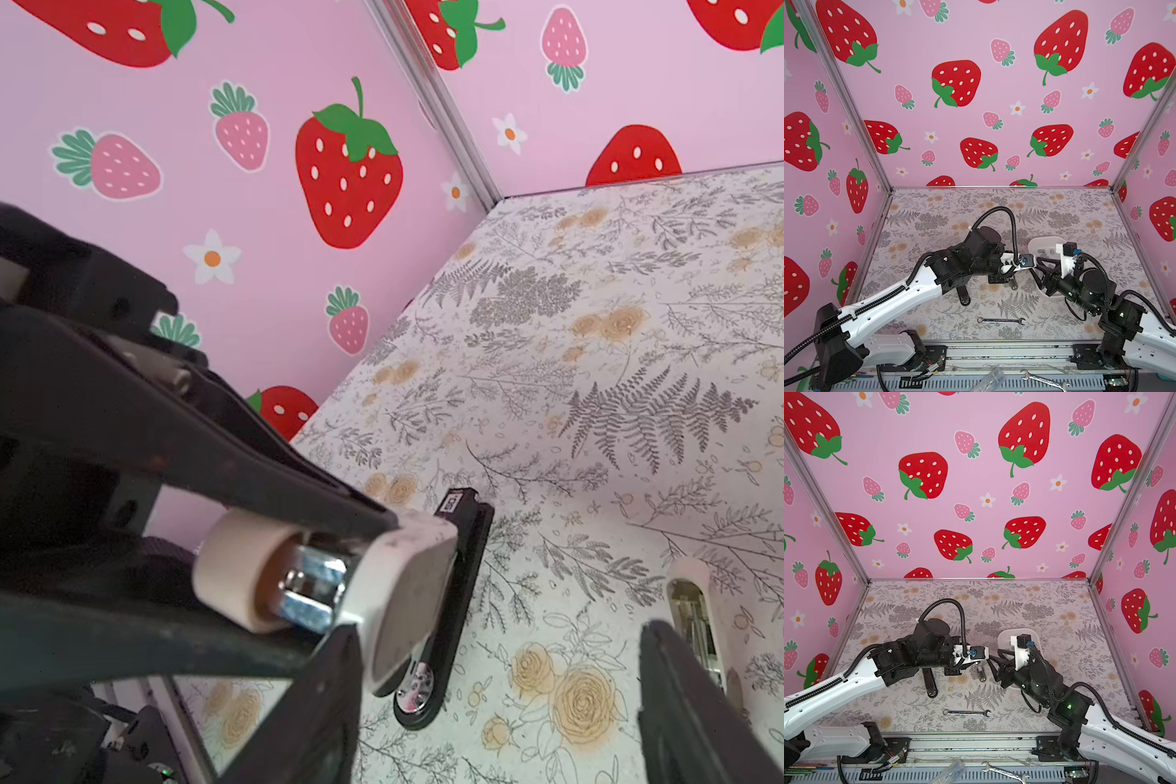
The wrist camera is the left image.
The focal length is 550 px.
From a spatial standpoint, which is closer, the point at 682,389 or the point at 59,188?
the point at 682,389

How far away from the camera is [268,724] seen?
7.8cm

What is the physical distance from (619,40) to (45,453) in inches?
26.75

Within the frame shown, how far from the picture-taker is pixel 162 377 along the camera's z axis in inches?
5.90

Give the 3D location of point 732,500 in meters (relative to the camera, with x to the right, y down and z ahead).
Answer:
(0.221, 0.067, 0.323)

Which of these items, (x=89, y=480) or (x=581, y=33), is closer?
(x=89, y=480)

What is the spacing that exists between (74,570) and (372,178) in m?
0.761

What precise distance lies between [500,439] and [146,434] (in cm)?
41.2

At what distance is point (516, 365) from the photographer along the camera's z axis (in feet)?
1.830

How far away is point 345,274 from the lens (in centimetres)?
81.9

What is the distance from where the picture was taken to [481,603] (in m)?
0.402

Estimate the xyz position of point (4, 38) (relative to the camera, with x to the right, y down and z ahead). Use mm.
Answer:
(-371, -328, 595)

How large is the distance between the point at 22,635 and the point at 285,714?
6.1 cm

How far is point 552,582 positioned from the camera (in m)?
0.375

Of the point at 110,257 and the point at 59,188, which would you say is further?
the point at 59,188

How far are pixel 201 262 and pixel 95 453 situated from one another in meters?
0.647

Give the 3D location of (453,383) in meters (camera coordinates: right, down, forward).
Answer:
(0.072, -0.011, 0.608)

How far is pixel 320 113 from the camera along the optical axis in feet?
2.504

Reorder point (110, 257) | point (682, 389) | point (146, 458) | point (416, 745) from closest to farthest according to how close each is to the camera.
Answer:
1. point (146, 458)
2. point (110, 257)
3. point (416, 745)
4. point (682, 389)

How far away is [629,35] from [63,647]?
69.8 centimetres

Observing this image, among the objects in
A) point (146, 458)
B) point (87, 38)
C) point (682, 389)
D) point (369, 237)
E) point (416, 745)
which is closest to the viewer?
point (146, 458)

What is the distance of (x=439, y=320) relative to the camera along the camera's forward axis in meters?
0.721

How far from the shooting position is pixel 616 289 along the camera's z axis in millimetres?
536
